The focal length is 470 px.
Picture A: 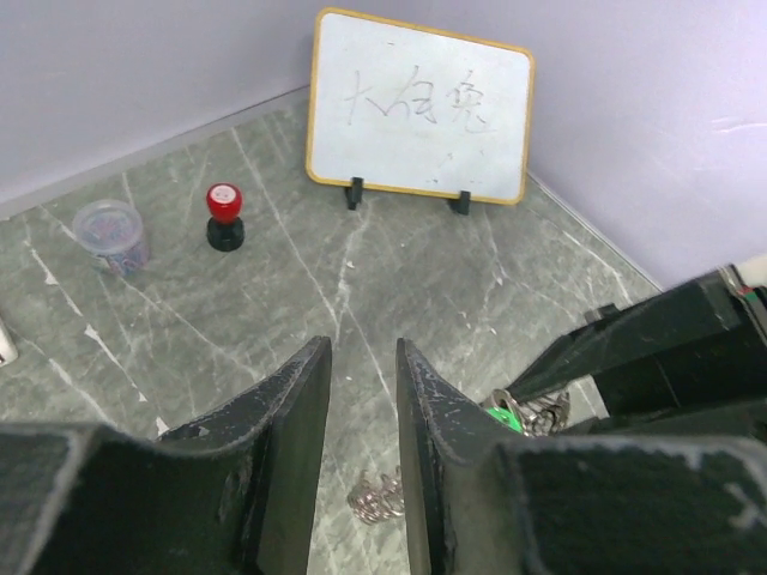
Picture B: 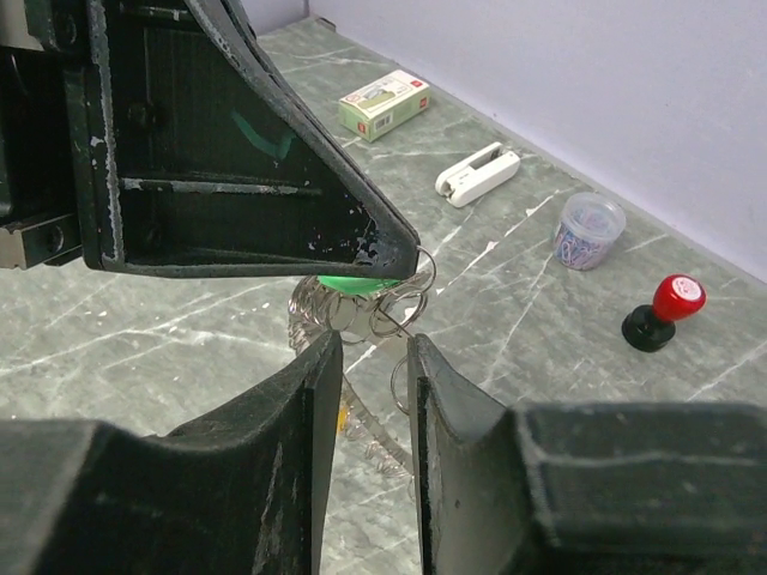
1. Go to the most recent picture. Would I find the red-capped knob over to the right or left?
Right.
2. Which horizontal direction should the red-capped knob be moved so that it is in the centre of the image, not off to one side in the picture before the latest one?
Right.
